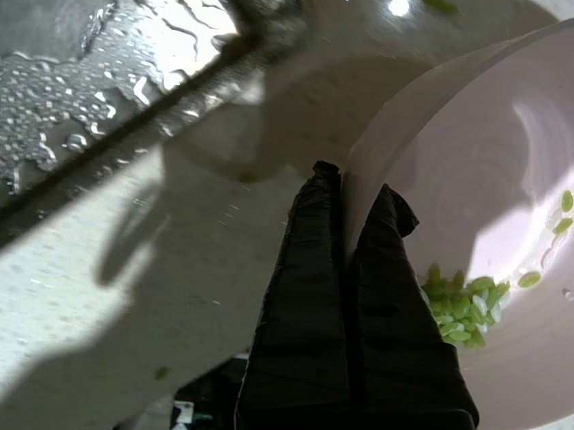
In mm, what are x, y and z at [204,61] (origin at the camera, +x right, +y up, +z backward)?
(-31, 58, -169)

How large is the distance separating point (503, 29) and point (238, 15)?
0.11 m

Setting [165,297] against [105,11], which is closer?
[105,11]

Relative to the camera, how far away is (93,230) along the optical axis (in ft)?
0.60

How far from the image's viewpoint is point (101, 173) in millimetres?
179

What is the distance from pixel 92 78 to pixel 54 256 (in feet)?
0.25

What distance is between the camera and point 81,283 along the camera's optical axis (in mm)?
192

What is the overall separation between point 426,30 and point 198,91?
0.09 metres

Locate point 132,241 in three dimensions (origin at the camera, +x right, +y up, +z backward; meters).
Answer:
(-0.065, -0.011, -0.188)

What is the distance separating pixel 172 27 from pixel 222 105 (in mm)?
33

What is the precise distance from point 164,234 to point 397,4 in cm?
13.1

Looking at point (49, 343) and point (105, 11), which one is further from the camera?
point (49, 343)

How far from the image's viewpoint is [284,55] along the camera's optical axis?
0.558ft

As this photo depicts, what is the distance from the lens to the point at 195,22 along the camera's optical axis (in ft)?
0.54

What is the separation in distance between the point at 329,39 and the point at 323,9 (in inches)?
0.43

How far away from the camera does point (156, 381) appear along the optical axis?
0.701ft

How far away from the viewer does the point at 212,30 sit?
0.17 meters

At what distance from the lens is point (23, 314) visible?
0.19 meters

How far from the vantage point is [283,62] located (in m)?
0.17

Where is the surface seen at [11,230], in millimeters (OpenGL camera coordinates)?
(-116, -6, -187)

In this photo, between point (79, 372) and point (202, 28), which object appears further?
point (79, 372)
